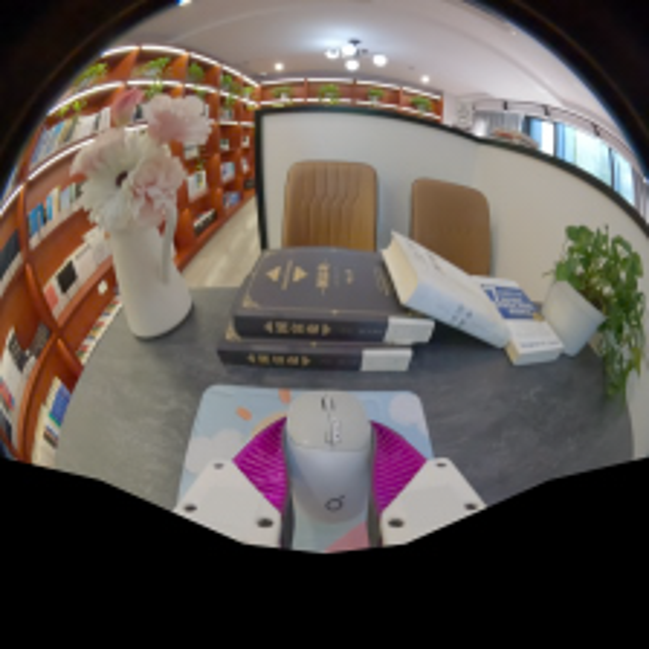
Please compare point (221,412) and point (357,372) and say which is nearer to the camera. point (221,412)
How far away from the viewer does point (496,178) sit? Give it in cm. 82.3 cm
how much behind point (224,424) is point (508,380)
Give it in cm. 4.3 cm
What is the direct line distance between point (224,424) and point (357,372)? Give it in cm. 16.8 cm
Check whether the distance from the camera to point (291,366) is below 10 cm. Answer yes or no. no
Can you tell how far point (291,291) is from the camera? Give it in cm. 31.0 cm
